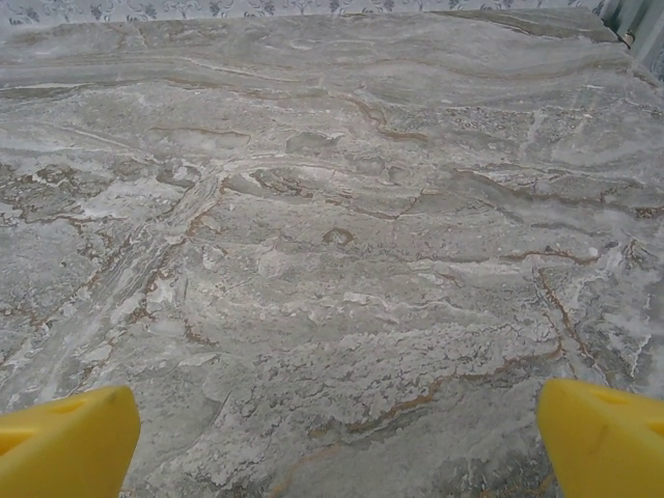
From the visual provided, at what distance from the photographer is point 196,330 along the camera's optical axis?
17.4cm

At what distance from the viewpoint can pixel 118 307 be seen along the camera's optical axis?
18.2cm

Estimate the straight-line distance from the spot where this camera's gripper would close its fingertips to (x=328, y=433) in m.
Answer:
0.063

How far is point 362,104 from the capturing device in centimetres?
26.4

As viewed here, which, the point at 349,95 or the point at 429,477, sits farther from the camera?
the point at 349,95

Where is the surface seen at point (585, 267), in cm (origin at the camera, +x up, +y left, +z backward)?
(-0.9, -11.9, -19.0)

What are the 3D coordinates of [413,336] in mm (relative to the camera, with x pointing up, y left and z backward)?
(-37, -33, -170)

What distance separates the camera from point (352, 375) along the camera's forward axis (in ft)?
0.527

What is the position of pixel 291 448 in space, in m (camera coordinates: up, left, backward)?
(-0.072, 0.015, -0.145)

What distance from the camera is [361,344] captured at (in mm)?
168

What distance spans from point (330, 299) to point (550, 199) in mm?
132

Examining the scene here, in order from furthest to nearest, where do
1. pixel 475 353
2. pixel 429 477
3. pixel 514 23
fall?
pixel 514 23
pixel 475 353
pixel 429 477

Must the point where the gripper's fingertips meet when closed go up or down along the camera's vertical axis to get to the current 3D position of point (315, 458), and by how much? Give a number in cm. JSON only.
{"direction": "down", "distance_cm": 3.9}

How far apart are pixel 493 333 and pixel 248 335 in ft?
0.340

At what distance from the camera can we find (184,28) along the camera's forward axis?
344 millimetres

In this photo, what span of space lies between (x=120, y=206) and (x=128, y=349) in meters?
0.083

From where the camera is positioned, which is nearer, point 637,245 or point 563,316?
point 563,316

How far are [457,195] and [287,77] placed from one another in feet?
0.500

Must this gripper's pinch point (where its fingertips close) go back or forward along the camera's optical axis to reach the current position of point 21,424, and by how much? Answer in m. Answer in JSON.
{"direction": "back", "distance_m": 0.020}

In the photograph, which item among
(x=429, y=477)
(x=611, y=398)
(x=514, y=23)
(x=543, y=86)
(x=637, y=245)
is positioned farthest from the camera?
(x=514, y=23)

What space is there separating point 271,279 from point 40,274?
0.110 metres

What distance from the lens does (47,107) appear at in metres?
0.275

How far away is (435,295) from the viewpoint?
0.182 metres

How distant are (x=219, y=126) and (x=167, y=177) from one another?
5.1cm

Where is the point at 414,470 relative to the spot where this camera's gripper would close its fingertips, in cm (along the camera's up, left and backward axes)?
(-4.1, -2.7, -4.6)

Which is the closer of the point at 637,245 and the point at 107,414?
the point at 107,414

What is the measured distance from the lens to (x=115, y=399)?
3.42 inches
